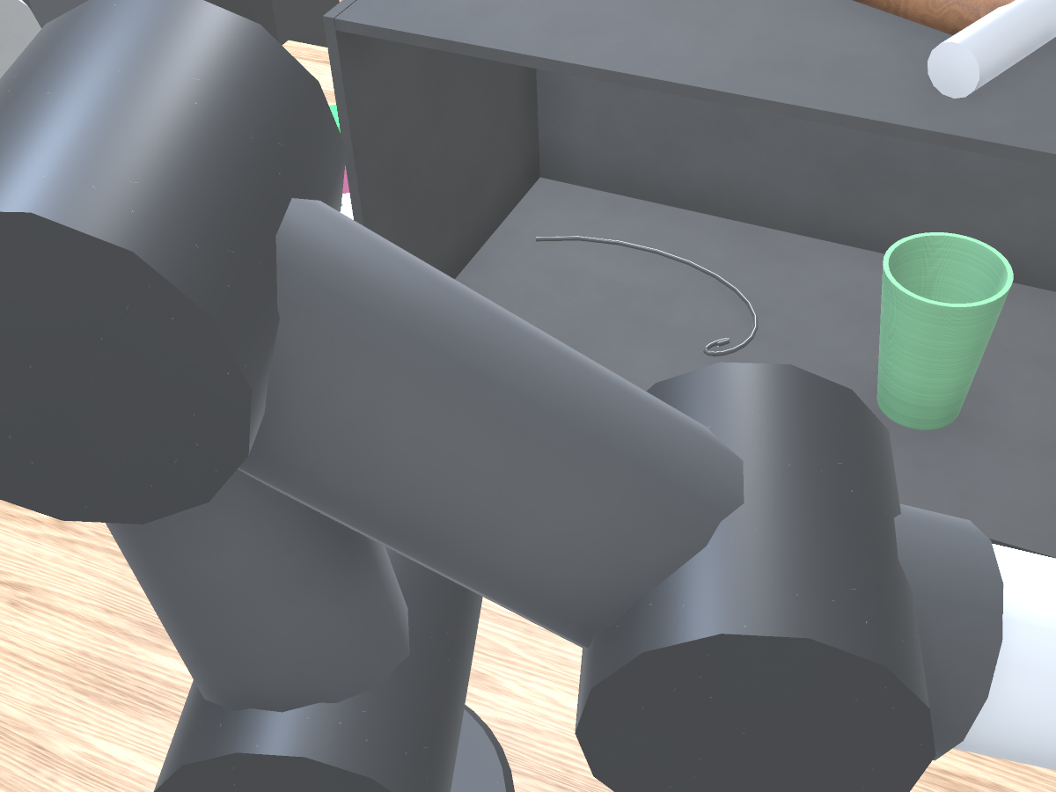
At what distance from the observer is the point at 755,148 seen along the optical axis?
90.6 centimetres

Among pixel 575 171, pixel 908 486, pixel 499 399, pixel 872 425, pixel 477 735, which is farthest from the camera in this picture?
pixel 575 171

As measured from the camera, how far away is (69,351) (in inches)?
13.00

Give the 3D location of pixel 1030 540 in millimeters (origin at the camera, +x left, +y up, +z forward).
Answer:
(-275, -79, 712)

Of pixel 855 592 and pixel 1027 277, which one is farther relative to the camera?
pixel 1027 277

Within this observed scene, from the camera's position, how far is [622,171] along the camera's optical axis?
96.7cm

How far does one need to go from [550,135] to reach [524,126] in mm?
31

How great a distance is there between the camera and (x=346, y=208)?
0.89 m

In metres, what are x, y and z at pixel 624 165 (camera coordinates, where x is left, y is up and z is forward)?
(-0.071, 0.170, 0.963)

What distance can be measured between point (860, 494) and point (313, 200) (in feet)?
0.64

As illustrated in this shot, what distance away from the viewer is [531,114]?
0.96 m

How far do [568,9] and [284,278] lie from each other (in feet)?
1.25

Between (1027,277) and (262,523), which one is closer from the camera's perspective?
(262,523)

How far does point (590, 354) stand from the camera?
845mm

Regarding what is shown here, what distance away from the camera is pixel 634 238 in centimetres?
93.9

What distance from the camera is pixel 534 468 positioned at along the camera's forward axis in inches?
14.82

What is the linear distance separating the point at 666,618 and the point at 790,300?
53.4 centimetres
